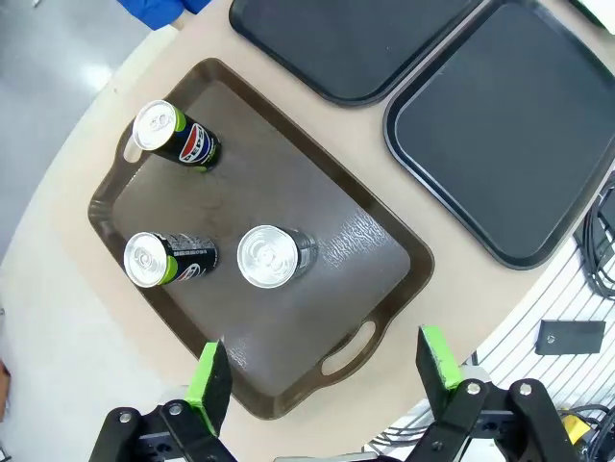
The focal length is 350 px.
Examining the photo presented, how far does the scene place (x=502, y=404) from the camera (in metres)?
0.085

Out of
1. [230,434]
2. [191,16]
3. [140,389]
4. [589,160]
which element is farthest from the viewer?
[140,389]

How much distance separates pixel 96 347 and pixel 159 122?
3.975 ft

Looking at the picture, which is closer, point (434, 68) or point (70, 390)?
point (434, 68)

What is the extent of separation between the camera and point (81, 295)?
1170 mm

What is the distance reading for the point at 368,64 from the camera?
0.386 m

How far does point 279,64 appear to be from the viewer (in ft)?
1.308

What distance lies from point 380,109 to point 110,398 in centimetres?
137.6

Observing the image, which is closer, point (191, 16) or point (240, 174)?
point (240, 174)

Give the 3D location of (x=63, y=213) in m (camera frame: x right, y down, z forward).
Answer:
(-0.393, -0.036, 0.466)

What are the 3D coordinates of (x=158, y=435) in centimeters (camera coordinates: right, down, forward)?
(-4.1, 5.5, 7.8)

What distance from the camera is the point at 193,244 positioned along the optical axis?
360 mm

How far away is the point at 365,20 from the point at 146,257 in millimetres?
382

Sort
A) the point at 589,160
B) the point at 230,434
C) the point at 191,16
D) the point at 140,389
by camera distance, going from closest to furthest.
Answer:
1. the point at 589,160
2. the point at 230,434
3. the point at 191,16
4. the point at 140,389

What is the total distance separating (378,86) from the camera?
0.385 m

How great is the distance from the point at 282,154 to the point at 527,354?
1.685 feet

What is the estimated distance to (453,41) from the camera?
14.47 inches

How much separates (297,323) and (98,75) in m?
1.656

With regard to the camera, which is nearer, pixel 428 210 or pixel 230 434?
pixel 428 210

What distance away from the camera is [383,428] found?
0.390 meters

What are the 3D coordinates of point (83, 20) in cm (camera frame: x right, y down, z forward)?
(-103.1, -98.7, 113.7)

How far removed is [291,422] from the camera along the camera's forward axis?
16.02 inches

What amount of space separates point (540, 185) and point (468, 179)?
0.098m
